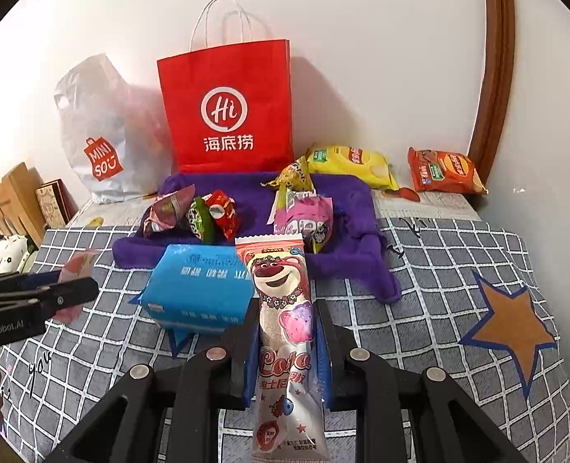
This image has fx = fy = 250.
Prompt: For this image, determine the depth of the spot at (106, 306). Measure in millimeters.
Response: 269 millimeters

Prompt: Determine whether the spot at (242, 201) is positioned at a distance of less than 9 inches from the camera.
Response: No

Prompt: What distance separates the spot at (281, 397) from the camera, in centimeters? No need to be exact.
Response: 8 centimeters

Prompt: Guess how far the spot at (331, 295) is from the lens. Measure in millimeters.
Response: 281 millimeters

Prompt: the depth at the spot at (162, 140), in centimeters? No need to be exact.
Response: 46 centimeters

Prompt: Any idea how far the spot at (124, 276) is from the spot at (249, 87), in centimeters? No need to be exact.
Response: 35 centimeters

